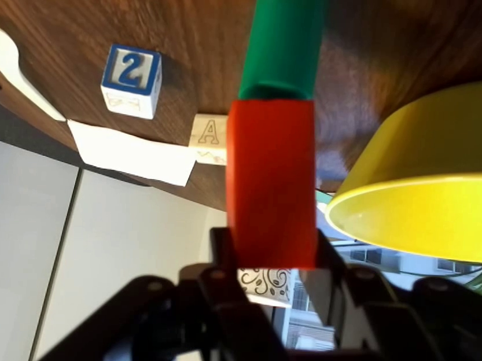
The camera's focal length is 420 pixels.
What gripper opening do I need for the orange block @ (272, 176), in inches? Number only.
1.2

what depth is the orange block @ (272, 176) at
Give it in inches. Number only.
5.8

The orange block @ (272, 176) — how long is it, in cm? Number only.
5.9

